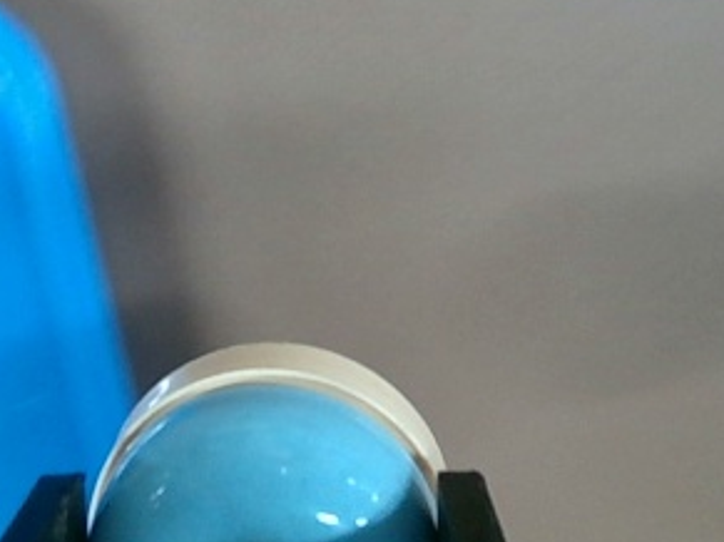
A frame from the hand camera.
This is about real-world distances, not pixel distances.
Prompt: Measure how far point (28, 431) and point (660, 180) are from each other.
Response: My estimate is 0.214 m.

Prompt: Determine whether point (28, 431) is located at a distance greater than 0.7 m from the camera. Return a boolean.
Response: false

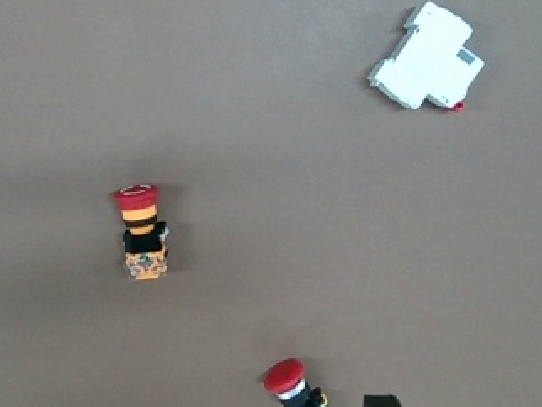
Prompt: Measure how far point (172, 103) and point (34, 231) are from each other.
Response: My estimate is 0.169 m.

Prompt: Determine whether point (34, 231) is located at a distance greater than 1 m from the camera. Return a boolean.
Response: false

